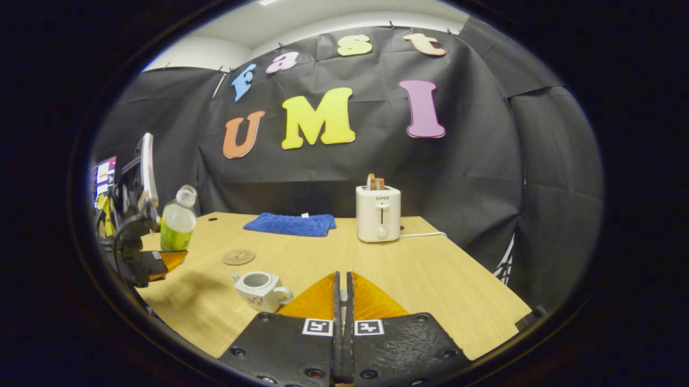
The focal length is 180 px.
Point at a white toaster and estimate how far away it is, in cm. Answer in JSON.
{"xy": [379, 202], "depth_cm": 48.3}
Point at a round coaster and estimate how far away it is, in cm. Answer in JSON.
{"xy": [238, 257], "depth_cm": 38.1}
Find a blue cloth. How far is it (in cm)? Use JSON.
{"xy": [312, 226], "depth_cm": 64.6}
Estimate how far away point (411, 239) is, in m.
0.514
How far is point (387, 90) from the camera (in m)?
0.598
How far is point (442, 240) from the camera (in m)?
0.476
